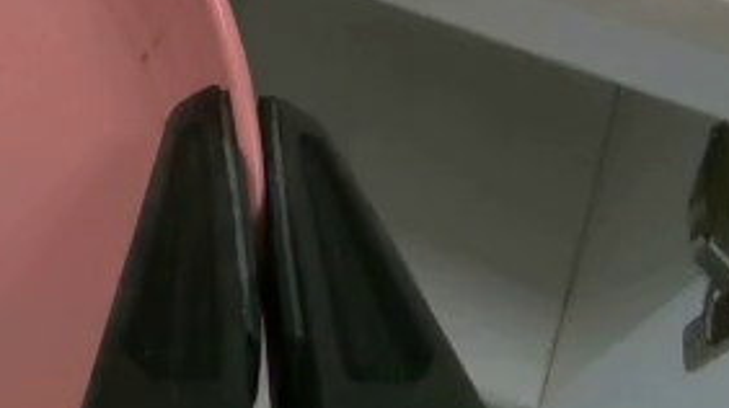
1. The hinge at pixel (x=727, y=264) — depth (centimetres)? Just the number.
36.8
2. The spot at (x=637, y=47) — depth (centimetres)? Just the number.
26.0
3. The spot at (x=709, y=370) — depth (centimetres)? Just the number.
37.0
4. The spot at (x=727, y=218) — depth (centimetres)? Just the number.
38.5
